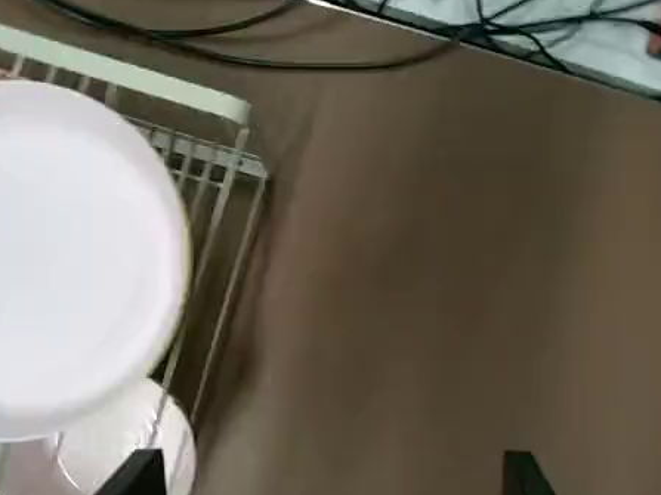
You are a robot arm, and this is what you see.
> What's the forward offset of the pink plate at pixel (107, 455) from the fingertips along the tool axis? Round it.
22cm
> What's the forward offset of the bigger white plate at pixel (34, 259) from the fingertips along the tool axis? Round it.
15cm
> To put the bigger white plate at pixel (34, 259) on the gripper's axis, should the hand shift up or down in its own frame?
Up
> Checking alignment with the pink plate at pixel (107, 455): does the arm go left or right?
Left
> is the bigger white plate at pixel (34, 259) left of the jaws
Yes
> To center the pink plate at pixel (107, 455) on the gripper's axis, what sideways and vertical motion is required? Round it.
Left by 17cm; down by 10cm
